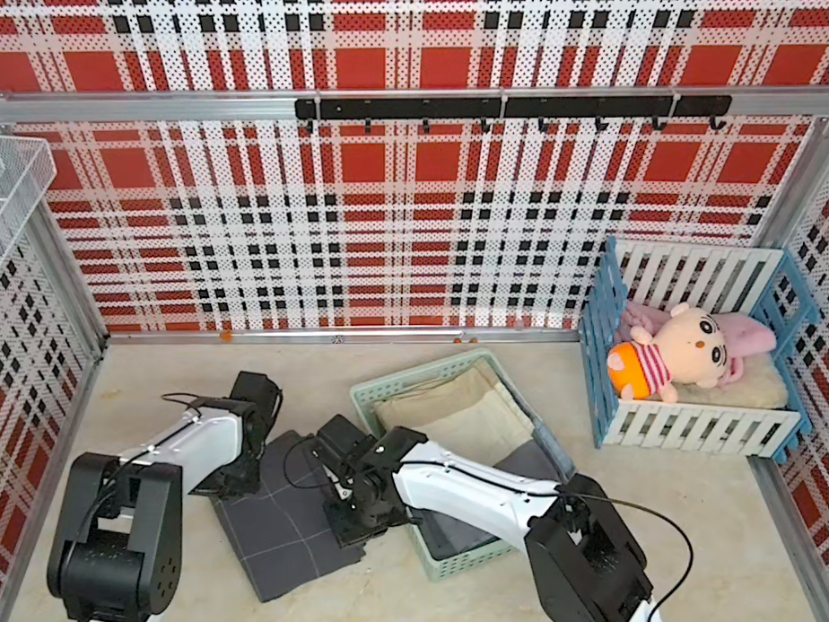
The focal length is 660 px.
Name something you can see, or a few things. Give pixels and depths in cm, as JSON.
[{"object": "blue white toy crib", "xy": [769, 281], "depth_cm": 111.4}, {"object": "cream fluffy crib mattress", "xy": [760, 382], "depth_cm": 104.9}, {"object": "pink plush doll", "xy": [666, 349], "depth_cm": 98.6}]
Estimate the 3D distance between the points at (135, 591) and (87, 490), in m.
0.093
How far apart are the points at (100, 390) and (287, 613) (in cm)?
55.3
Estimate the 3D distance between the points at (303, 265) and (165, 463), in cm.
67.5
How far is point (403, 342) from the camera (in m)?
1.261
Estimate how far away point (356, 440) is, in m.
0.798
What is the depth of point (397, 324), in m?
1.293
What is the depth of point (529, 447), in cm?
98.5
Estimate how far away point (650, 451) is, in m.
1.070
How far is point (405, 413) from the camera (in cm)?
104.1
